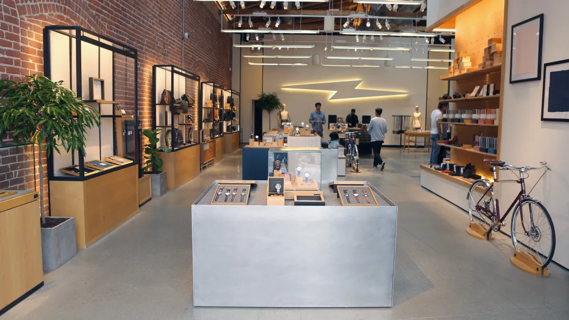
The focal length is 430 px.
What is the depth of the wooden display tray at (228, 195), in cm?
353.5
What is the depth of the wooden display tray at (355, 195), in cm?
351.2
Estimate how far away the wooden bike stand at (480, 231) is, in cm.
543.0
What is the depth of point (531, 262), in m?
4.250
